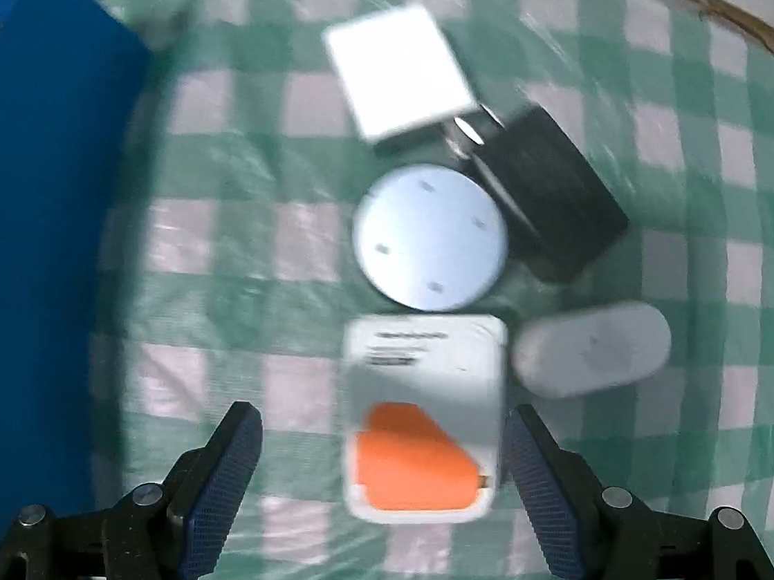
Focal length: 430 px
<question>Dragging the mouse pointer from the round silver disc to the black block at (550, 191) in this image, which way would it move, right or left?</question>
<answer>right</answer>
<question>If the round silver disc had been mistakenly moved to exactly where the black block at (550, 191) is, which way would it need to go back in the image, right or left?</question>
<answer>left</answer>
